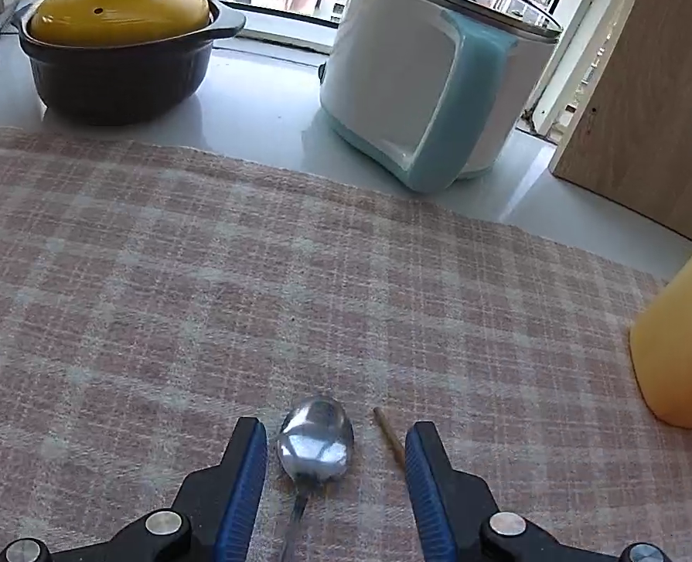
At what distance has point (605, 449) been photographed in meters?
0.25

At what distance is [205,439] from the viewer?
0.648 ft

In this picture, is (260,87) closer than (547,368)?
No

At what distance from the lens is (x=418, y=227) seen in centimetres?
32.8

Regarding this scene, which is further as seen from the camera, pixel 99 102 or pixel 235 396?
pixel 99 102

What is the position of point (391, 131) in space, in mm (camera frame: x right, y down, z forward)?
(33, -109, 334)

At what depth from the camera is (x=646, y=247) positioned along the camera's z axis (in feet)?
1.41

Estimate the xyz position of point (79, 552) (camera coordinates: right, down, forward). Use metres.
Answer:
(-0.049, 0.049, 0.067)

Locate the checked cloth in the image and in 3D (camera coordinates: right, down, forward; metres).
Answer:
(37, 319), at (-0.158, 0.017, 0.208)

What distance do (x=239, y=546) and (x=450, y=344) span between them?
209 mm

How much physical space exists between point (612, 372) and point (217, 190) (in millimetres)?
297

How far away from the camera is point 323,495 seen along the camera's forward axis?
196 mm

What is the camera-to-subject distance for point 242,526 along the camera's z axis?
8.3 centimetres

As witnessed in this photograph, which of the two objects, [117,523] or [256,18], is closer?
[117,523]

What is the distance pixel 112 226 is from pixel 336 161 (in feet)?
0.57

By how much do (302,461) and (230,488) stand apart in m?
0.12

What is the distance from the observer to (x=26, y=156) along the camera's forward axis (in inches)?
10.85

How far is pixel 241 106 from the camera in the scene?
38.0 centimetres
